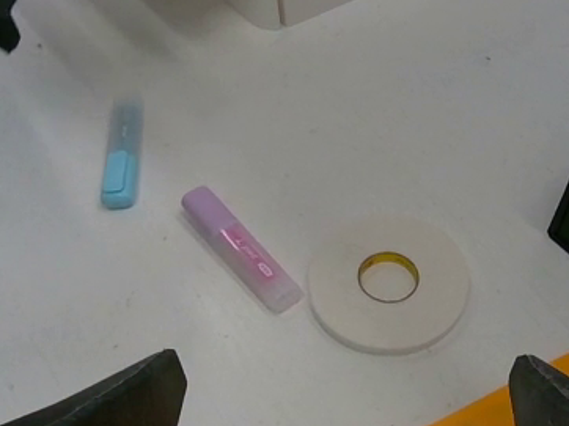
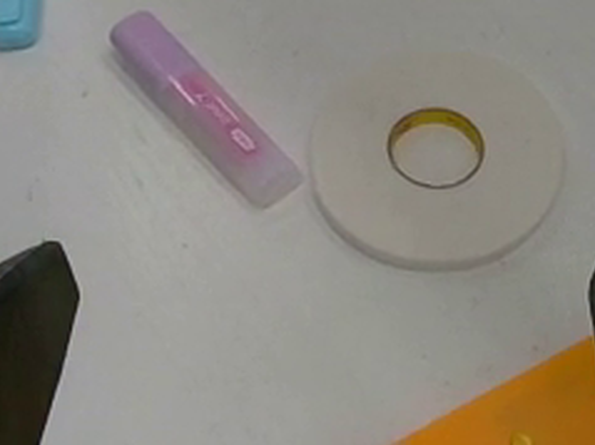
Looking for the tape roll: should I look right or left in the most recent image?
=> Right
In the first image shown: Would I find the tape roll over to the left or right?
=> Right
